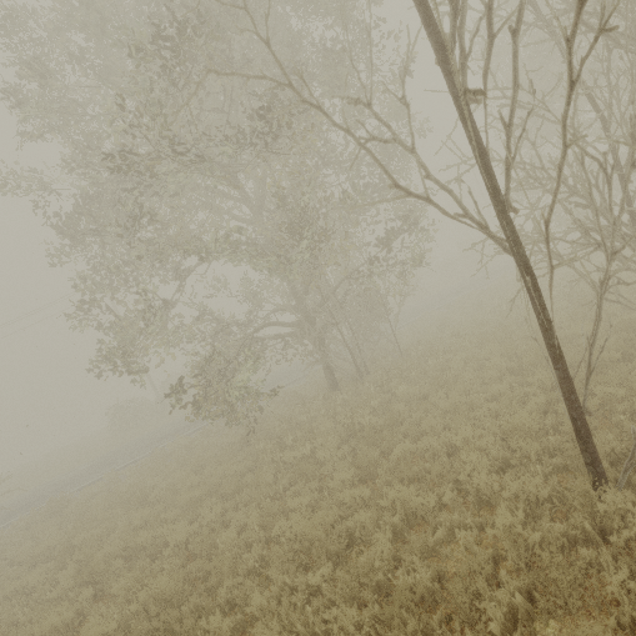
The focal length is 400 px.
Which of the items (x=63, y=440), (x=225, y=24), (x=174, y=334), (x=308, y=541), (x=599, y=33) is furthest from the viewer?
(x=63, y=440)

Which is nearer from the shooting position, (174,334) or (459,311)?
(174,334)

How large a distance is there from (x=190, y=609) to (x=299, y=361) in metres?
21.6

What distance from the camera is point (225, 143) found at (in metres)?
8.46

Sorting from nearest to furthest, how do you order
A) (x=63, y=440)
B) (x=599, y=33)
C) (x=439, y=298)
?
(x=599, y=33) → (x=439, y=298) → (x=63, y=440)

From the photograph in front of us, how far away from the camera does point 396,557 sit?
5495 mm

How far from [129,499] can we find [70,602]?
5149mm

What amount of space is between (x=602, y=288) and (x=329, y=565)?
17.0 ft

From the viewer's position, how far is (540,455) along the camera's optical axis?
5.94 m

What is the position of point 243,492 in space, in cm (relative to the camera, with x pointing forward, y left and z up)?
(984, 182, -435)

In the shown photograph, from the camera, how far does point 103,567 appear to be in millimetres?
8626

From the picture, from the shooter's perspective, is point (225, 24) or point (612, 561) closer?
point (612, 561)

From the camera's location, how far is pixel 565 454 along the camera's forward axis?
561cm

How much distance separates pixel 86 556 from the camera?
9.68 meters

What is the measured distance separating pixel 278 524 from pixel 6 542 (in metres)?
13.9

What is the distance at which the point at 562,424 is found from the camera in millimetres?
6218

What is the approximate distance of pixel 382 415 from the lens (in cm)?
1101

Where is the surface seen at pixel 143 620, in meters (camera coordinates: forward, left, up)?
(6.43, 2.80, -4.89)

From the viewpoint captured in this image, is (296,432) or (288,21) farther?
(288,21)

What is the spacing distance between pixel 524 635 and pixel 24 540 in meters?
16.5

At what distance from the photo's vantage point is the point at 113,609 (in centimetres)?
688

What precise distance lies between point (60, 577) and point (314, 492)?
655 centimetres

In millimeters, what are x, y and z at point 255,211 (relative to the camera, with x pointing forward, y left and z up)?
(13985, 2066, 3562)
